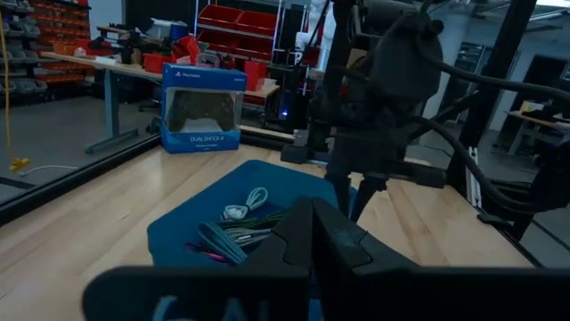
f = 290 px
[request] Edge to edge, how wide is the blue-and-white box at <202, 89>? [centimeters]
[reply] 17.5 centimeters
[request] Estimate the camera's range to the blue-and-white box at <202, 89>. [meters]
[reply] 0.611 meters
